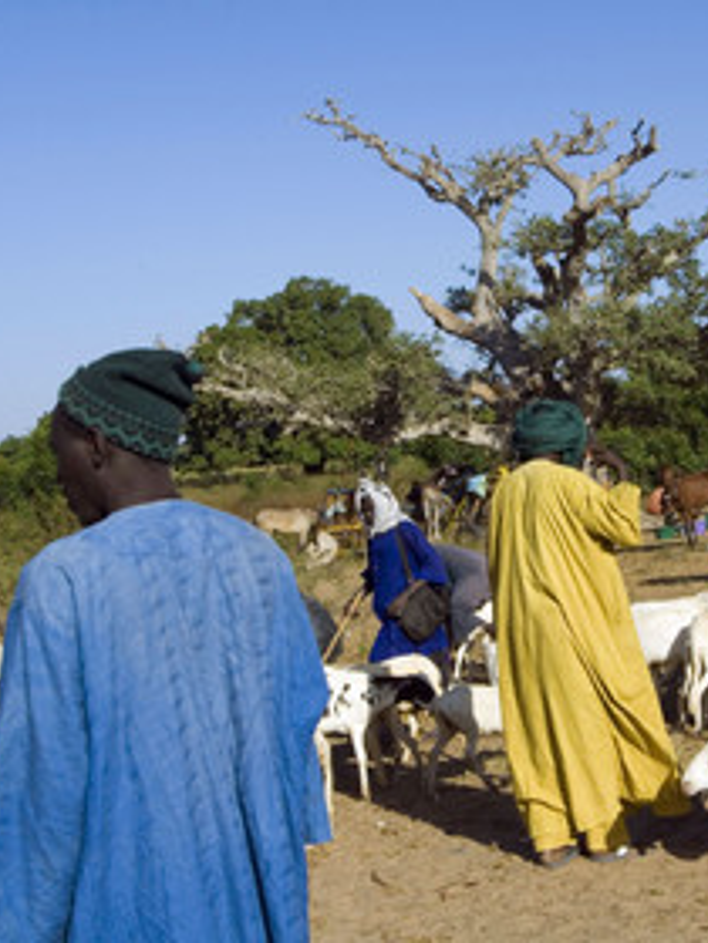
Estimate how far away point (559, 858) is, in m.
6.045
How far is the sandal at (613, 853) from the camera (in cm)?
602.0
